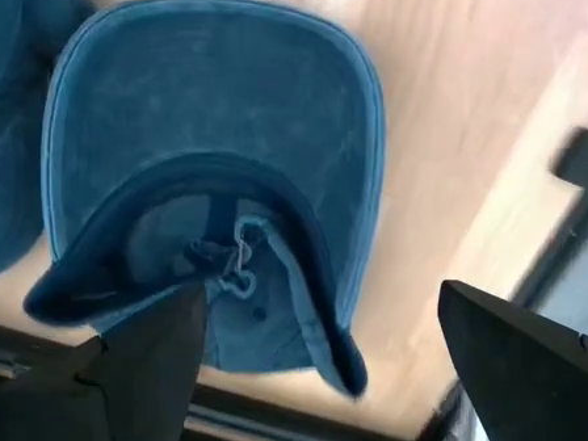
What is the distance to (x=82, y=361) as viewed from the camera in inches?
2.54

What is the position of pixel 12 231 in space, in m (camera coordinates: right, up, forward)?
(-0.168, -0.007, 0.246)

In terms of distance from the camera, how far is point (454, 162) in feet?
0.729

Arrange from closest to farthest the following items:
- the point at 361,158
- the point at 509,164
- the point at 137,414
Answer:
the point at 137,414 < the point at 361,158 < the point at 509,164

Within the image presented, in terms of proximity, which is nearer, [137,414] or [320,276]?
[137,414]

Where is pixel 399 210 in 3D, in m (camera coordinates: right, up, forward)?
(0.058, 0.005, 0.239)

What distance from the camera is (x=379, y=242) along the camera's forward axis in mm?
250

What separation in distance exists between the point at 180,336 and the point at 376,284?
19.4cm

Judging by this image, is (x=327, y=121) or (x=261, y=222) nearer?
(x=327, y=121)

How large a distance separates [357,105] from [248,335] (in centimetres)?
14.2

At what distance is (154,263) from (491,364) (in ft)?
0.629

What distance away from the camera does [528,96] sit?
8.00 inches

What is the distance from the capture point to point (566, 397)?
2.61 inches

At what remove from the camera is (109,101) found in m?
0.187

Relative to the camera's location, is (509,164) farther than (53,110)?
Yes

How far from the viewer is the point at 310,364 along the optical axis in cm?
24.7

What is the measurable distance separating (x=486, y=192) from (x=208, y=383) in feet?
0.767

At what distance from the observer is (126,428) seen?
6.4 cm

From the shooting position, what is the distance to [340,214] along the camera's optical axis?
0.186 m

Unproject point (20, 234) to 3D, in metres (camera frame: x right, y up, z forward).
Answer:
(-0.166, -0.008, 0.250)

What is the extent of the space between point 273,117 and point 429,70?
0.078 m

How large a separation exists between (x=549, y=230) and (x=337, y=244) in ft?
0.423

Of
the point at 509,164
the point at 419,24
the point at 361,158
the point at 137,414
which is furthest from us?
the point at 509,164
